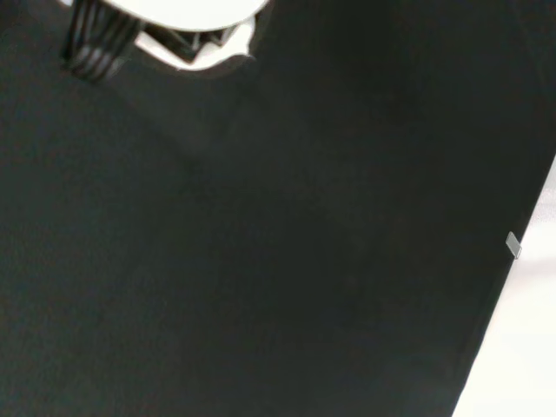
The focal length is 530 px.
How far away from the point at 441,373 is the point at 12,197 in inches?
20.27

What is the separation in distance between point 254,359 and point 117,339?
123mm

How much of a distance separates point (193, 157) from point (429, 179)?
0.292m

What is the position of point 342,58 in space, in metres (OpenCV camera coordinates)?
(0.052, -0.126, 0.445)

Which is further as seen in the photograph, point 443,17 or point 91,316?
point 443,17

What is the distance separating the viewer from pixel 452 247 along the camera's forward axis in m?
0.606

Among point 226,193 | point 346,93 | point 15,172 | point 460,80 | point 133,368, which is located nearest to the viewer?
point 15,172

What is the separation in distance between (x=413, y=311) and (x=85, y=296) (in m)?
0.364

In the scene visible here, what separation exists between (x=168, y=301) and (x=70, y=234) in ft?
0.275

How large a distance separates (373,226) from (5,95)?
332mm

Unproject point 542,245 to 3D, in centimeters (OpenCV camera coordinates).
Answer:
(33.9, 4.7, 69.4)

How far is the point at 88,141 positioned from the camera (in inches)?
12.30

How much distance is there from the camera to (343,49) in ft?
1.459

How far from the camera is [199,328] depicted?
1.261ft

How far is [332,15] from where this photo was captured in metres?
0.430

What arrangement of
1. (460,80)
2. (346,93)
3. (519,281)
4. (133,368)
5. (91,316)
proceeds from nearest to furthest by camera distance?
(91,316) < (133,368) < (346,93) < (460,80) < (519,281)

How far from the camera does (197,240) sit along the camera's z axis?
0.373m

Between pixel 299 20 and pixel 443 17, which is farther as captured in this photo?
pixel 443 17

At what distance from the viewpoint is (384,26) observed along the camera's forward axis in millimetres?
475

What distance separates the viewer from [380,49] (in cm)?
47.6

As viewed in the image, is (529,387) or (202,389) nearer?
(202,389)

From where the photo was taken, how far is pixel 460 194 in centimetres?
60.2

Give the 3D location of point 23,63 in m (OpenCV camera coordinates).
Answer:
(-0.136, -0.077, 0.284)
